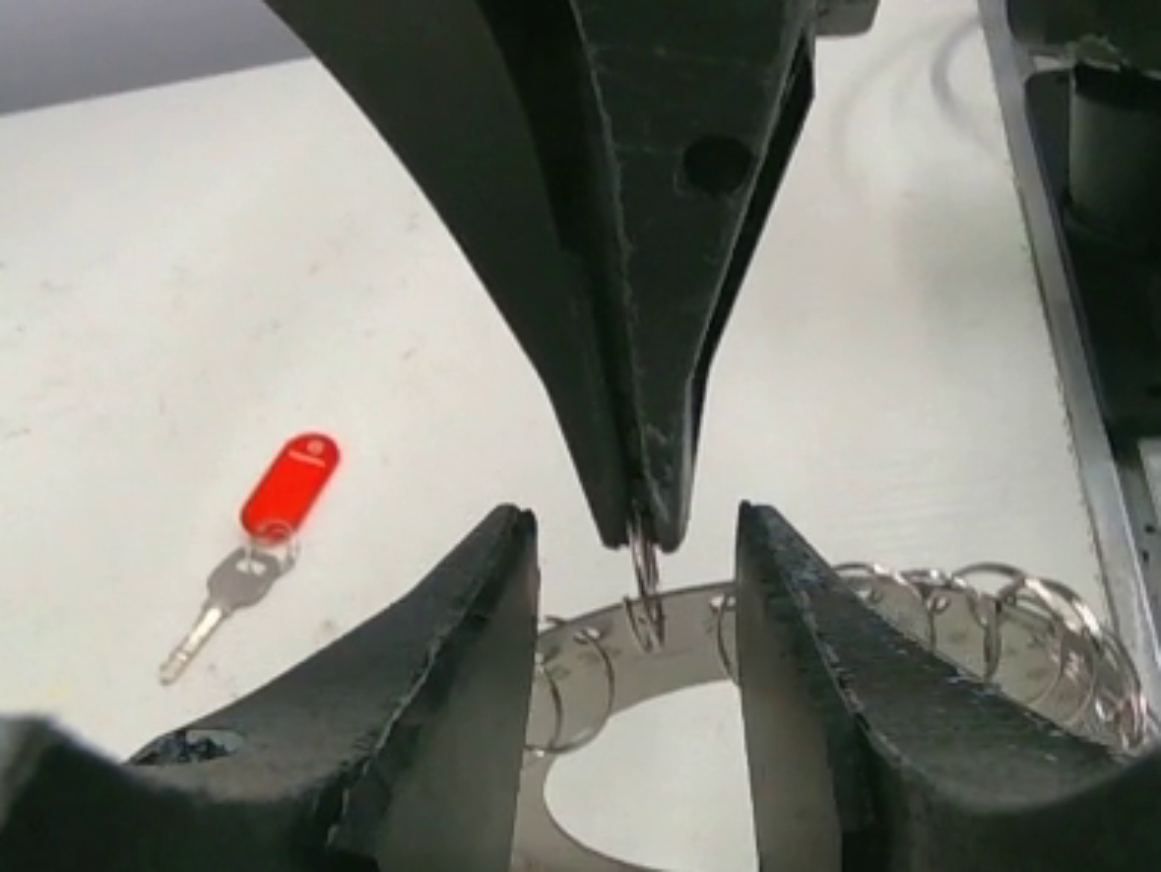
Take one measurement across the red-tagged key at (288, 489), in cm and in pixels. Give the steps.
Actual size ≈ 4.6 cm
Edge pixels: (256, 538), (325, 435)
Apparent size = sqrt((325 - 256)^2 + (538 - 435)^2) = 124 px
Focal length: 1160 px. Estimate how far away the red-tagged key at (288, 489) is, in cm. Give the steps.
Distance = focal length * actual size / apparent size = 1160 * 4.6 / 124 = 43.0 cm
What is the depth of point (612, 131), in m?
0.12
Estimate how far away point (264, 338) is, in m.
0.49
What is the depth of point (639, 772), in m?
0.31
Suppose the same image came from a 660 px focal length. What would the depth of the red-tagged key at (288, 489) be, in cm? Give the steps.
Distance = focal length * actual size / apparent size = 660 * 4.6 / 124 = 24.5 cm
